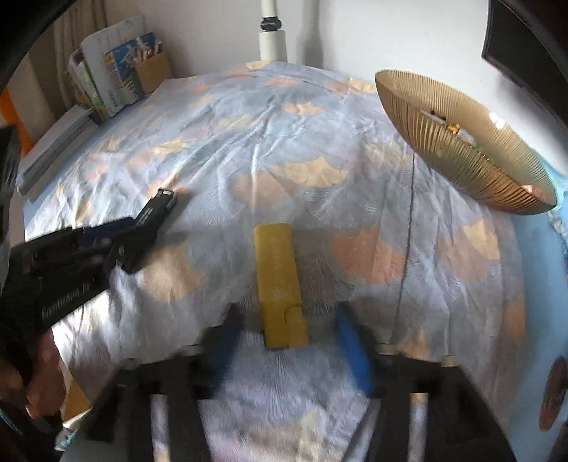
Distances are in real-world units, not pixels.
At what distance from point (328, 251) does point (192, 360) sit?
4.03 inches

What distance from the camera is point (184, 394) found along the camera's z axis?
54 mm

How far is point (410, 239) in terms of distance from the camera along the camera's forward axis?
14.2 cm

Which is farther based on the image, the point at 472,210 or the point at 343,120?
the point at 343,120

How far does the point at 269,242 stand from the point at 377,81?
0.187 m

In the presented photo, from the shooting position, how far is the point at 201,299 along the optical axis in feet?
0.417

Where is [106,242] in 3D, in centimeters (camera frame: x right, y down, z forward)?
(-10.9, -0.6, 9.9)

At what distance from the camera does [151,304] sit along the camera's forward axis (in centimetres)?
12.5

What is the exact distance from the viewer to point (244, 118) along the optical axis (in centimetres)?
24.1

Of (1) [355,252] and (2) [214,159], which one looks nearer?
(1) [355,252]

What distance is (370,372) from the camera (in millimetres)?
67

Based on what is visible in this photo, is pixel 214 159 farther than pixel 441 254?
Yes

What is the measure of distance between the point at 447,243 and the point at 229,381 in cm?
18.0

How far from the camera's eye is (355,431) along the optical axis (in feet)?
0.272

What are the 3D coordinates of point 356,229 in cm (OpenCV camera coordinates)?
(4.9, -1.5, 14.7)

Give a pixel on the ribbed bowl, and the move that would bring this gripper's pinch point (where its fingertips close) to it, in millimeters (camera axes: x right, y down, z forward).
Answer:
(461, 152), offset (124, -107, -23)

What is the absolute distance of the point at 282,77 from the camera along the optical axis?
27.7 cm

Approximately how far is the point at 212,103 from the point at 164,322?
0.999 feet
